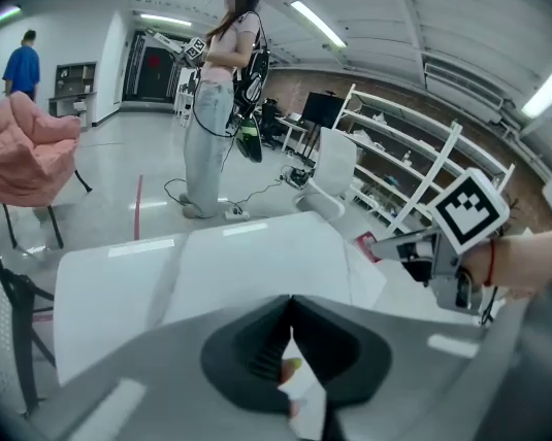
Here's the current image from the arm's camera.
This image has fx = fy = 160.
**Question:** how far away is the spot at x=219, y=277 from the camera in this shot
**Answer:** 37.1cm

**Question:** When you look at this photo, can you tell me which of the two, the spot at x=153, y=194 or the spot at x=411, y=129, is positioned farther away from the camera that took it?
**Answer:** the spot at x=411, y=129

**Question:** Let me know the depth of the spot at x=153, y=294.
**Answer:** 27.7cm

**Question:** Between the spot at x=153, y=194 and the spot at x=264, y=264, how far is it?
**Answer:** 124.0cm

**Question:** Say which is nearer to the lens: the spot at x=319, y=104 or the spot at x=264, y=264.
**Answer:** the spot at x=264, y=264

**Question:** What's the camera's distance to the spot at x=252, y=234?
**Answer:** 53.1cm

